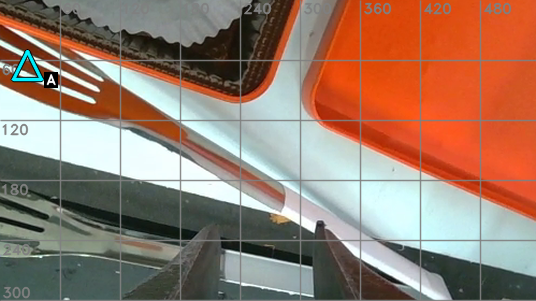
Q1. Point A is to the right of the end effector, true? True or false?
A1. false

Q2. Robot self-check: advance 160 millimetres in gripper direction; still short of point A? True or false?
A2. false

